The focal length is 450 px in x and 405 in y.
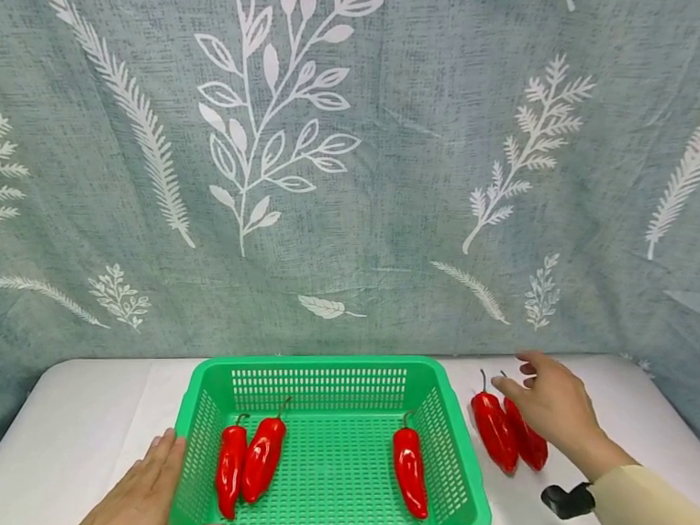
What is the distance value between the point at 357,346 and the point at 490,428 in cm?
23.7

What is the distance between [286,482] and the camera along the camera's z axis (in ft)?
1.87

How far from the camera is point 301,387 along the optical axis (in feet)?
2.15

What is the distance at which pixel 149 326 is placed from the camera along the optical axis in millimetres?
702

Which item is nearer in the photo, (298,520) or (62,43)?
(62,43)

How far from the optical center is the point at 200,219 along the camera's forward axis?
0.55 metres

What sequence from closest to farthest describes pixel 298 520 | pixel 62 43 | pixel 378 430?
pixel 62 43 < pixel 298 520 < pixel 378 430

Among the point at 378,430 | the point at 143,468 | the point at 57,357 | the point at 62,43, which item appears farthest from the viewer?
the point at 57,357

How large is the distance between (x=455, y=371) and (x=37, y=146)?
674 mm

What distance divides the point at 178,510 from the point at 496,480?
0.41 metres

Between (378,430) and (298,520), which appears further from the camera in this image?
(378,430)

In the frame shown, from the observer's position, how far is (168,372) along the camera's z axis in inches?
28.22

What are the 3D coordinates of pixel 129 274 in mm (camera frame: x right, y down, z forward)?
(-310, 18, 621)

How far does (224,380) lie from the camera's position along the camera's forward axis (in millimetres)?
624

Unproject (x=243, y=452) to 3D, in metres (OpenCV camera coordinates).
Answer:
(-0.139, 0.275, 0.569)

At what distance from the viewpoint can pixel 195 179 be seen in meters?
0.50

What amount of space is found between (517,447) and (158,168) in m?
0.60

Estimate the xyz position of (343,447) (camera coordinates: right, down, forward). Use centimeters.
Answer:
(-0.9, 28.6, 61.8)

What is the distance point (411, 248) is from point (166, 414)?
45.0cm

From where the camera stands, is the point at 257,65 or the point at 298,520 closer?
the point at 257,65

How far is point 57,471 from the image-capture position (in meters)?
0.57

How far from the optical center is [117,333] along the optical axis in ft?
2.31

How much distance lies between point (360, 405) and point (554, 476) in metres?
0.28
